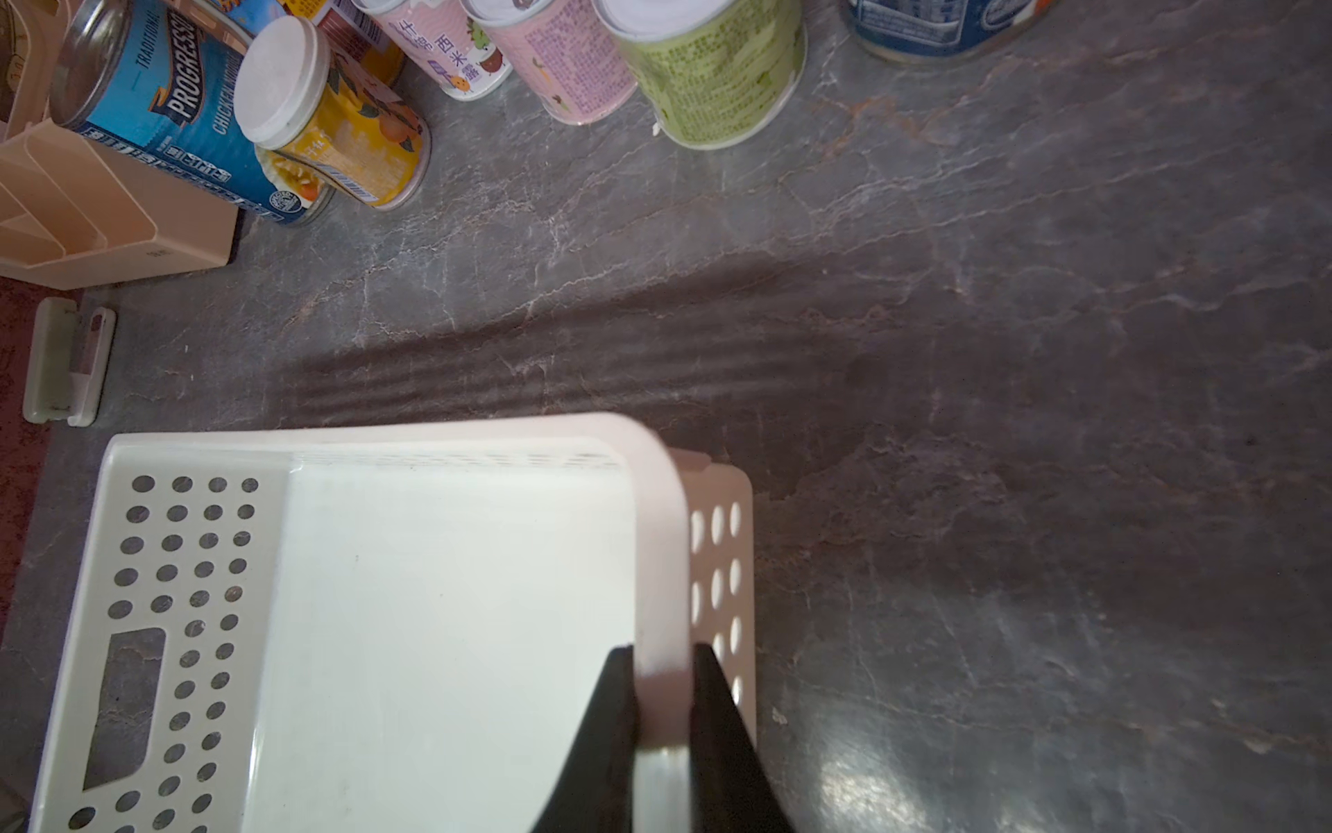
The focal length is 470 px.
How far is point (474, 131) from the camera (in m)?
0.286
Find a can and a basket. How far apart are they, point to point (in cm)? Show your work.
Can: at (146, 76), depth: about 24.4 cm
Basket: at (390, 588), depth: about 25.1 cm
Gap in the image plane: about 28.2 cm
Depth gap = 25.1 - 24.4 = 0.7 cm
Straight-line distance = sqrt(gap in the image plane^2 + depth gap^2) = sqrt(28.2^2 + 0.7^2) = 28.2 cm
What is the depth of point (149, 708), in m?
0.332
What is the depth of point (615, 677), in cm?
8.1
